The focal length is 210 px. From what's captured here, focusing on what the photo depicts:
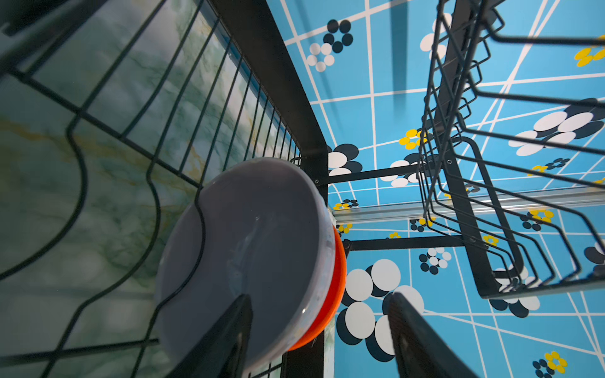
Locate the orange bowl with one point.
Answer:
(340,294)

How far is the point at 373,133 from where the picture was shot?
16.01 inches

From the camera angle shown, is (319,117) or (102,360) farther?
(319,117)

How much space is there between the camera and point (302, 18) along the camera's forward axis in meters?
0.260

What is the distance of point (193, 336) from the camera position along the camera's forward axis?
12.0cm

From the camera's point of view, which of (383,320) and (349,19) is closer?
(349,19)

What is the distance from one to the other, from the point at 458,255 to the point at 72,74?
68.4 centimetres

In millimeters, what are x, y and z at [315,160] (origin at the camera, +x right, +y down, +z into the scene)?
(3, -39, 356)

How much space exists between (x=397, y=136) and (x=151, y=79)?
0.380 m

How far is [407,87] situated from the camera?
1.076ft

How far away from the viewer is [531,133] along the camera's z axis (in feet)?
1.266

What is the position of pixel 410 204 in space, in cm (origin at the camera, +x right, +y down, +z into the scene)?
(27.2, 5.1, 60.0)

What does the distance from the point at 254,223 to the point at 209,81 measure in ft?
0.475

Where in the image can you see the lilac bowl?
(255, 249)

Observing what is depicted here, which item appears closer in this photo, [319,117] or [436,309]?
[319,117]

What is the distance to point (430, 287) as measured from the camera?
52.0 cm

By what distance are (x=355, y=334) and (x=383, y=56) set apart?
1.852 ft

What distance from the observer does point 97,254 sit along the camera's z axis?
0.116 meters

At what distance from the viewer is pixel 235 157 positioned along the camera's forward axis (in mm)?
237
